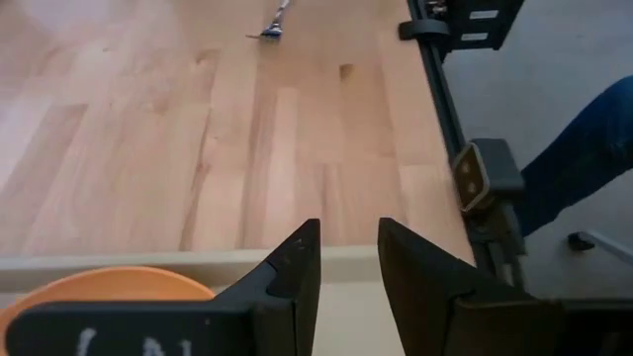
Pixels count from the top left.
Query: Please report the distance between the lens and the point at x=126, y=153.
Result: 318 mm
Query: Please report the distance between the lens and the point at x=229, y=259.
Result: 236 mm
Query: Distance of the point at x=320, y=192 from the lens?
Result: 280 mm
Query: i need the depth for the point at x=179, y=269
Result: 241 mm
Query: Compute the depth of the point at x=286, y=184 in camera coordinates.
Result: 287 mm
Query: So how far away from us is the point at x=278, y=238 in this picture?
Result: 262 mm
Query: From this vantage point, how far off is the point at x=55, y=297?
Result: 227 mm
